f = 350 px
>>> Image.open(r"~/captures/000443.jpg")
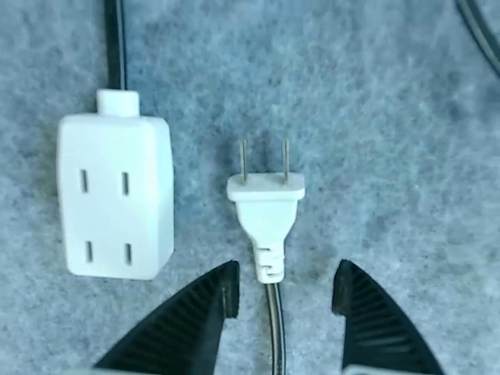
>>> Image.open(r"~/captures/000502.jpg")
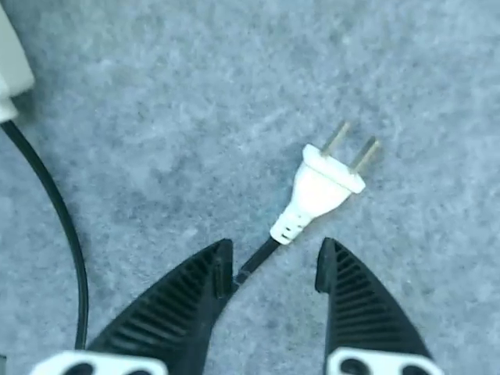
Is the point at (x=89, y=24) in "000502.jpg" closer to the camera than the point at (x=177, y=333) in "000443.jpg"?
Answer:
no
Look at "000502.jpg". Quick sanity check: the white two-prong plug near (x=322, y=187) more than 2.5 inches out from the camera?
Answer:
yes
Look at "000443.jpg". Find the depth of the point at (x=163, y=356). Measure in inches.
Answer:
3.3
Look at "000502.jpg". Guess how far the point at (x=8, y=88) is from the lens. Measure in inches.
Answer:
4.8
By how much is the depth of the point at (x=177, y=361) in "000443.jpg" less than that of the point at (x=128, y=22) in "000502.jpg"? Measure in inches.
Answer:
1.6
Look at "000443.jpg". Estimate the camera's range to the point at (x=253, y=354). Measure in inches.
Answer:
6.7
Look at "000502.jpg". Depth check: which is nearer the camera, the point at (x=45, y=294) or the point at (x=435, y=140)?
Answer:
point at (x=435, y=140)
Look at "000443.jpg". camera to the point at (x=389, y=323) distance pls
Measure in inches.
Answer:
3.6
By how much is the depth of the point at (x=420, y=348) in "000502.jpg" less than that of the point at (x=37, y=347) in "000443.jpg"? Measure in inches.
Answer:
3.8
